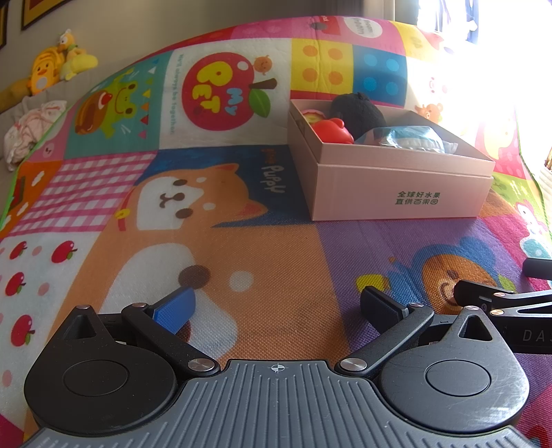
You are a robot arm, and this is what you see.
Tell me the distance from the viewpoint to the spot at pixel (190, 124). Use millimetres.
352 mm
Tell me the distance from the viewpoint to the spot at pixel (370, 67). Use millimetres.
337 mm
Tell me the distance from the viewpoint to the spot at pixel (212, 238). Use millimetres.
199 mm
Tell me the distance from the viewpoint to the spot at pixel (249, 228). Use millimetres.
209 mm
Tell me the distance from the viewpoint to the spot at pixel (385, 360). Use millimetres.
63 mm
Tell me the distance from the viewpoint to the spot at pixel (458, 202). Use millimetres.
208 mm
